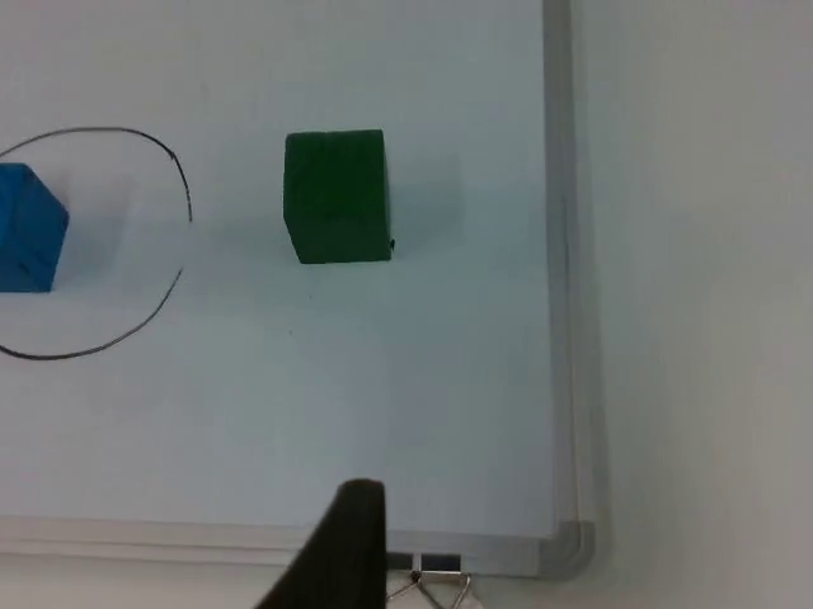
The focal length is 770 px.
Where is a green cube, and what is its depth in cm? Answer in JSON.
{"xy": [338, 197], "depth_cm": 36.1}
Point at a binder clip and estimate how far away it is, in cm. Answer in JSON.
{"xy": [433, 580], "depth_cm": 34.0}
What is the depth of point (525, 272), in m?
0.396
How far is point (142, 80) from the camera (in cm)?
46.7
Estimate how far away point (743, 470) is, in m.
0.351
